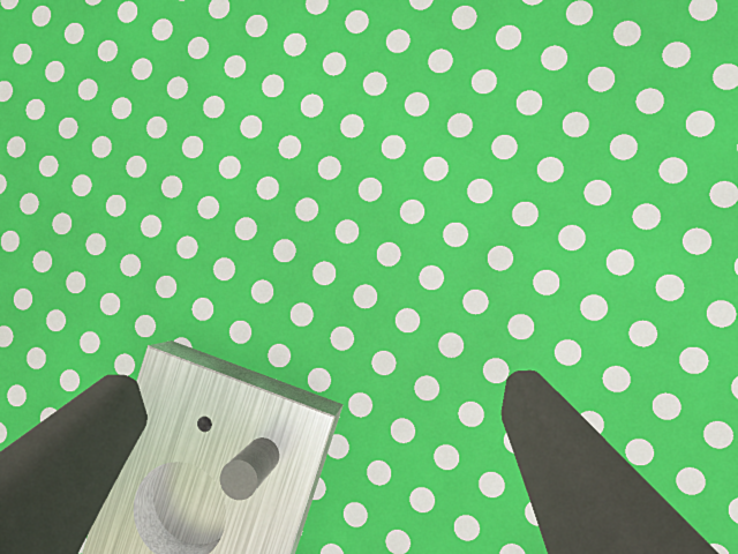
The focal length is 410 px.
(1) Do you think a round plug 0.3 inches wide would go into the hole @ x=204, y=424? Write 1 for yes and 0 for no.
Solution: 0
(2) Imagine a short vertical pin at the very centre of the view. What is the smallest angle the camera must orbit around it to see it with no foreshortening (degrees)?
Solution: 82°
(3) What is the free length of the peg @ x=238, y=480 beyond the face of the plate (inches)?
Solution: 0.7 inches
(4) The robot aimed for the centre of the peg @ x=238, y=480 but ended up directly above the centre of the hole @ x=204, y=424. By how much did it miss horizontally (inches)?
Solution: 0.9 inches
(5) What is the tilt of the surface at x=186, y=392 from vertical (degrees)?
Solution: 90°
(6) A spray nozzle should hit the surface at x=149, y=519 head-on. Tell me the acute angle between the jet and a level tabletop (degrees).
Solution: 0°
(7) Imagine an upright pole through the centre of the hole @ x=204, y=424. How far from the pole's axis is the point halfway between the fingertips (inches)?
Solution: 2.1 inches
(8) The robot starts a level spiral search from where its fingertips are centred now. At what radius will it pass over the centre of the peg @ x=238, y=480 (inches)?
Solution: 1.7 inches
